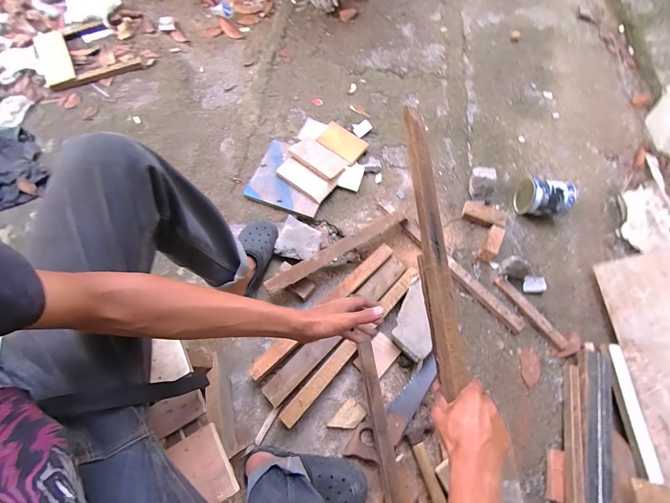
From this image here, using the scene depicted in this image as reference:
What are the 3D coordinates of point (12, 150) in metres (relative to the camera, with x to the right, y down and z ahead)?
(-1.121, -0.351, 1.034)

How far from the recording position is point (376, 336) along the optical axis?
0.814 meters

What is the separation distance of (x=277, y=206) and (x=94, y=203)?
0.621m

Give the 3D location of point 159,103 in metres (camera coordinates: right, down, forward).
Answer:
(-0.705, -0.597, 1.198)

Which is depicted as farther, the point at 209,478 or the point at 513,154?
the point at 513,154

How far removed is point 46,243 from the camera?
0.382m

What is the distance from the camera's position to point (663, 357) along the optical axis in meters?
0.728

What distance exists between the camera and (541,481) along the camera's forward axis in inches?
27.15

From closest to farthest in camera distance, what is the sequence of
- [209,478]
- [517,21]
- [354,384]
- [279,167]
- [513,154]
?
[209,478] → [354,384] → [279,167] → [513,154] → [517,21]

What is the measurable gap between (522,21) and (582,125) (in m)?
0.722

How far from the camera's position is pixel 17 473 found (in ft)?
0.737

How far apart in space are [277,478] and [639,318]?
3.197 ft

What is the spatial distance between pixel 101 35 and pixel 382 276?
64.49 inches

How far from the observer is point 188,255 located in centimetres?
59.9

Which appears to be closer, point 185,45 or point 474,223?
point 474,223

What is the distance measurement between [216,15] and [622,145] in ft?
6.084

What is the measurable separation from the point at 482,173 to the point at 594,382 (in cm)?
63.4

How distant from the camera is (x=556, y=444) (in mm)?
714

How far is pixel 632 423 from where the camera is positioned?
0.695 metres

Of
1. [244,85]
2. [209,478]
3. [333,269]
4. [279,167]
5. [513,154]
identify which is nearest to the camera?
[209,478]

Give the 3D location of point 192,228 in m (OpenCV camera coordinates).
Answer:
(-0.273, -0.044, 0.570)

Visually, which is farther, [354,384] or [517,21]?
[517,21]

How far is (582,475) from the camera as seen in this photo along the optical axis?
2.142 ft
